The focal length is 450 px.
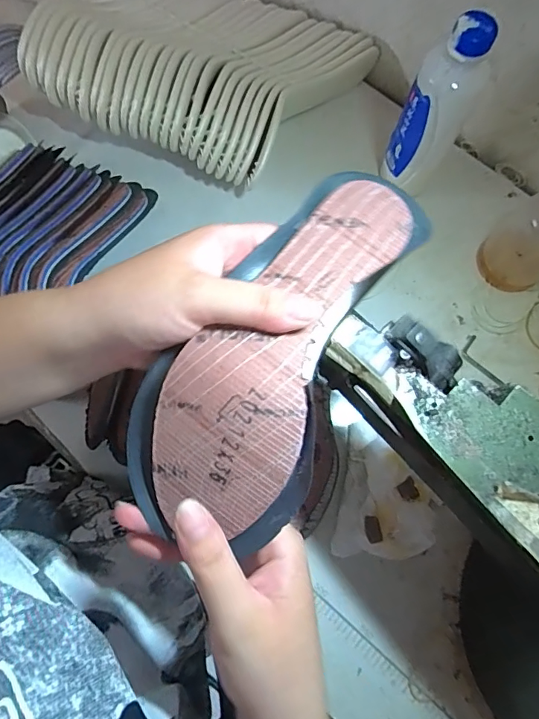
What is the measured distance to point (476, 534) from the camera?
0.28m

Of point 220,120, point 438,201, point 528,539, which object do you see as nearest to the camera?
point 528,539

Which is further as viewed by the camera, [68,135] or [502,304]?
[68,135]

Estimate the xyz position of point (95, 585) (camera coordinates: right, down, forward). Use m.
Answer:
(-0.115, 0.149, 0.300)

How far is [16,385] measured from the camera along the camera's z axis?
0.856 feet

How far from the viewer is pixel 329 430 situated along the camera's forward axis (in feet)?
1.31

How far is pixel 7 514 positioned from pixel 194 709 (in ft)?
0.57

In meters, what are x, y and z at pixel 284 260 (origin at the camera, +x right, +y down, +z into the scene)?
(0.008, -0.053, 0.246)

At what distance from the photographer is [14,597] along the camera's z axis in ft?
0.70

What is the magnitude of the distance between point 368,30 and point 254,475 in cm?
49.5

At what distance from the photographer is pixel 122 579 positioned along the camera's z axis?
1.050ft

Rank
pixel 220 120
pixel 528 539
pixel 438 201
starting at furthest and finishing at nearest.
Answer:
pixel 438 201 > pixel 220 120 > pixel 528 539

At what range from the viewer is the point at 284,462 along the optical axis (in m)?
0.22

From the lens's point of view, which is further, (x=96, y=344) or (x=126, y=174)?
(x=126, y=174)

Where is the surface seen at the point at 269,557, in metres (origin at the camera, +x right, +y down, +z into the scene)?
(0.000, 0.101, 0.233)

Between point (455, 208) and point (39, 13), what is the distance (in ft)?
1.54

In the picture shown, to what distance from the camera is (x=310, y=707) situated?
0.724 feet

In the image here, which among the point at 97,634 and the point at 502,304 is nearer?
the point at 97,634

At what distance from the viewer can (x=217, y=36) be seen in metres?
0.47

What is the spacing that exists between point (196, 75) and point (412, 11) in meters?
0.22

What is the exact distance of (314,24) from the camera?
1.582ft

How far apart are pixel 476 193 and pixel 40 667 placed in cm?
53.9

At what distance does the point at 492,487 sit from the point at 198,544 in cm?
15.4
